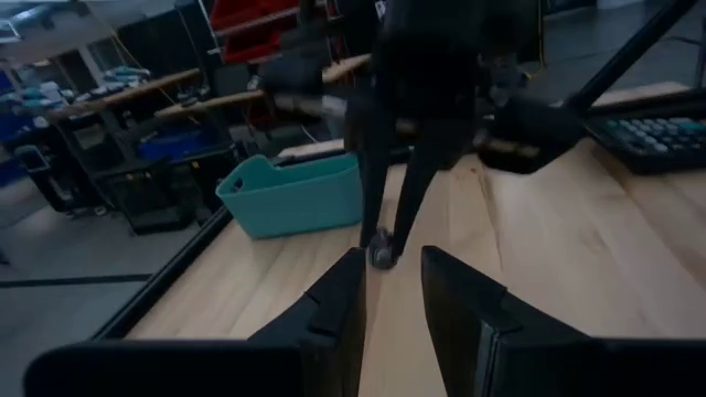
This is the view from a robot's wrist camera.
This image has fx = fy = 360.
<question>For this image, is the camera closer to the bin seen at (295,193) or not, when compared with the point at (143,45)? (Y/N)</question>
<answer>Y</answer>
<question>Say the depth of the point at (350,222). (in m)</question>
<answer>0.450 m</answer>
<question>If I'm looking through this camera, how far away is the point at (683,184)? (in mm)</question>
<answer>364 mm</answer>
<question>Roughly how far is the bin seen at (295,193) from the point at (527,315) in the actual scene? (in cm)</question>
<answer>37.2 cm</answer>
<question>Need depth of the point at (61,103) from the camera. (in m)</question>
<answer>2.962 m</answer>
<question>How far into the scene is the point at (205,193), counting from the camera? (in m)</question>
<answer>2.398 m</answer>
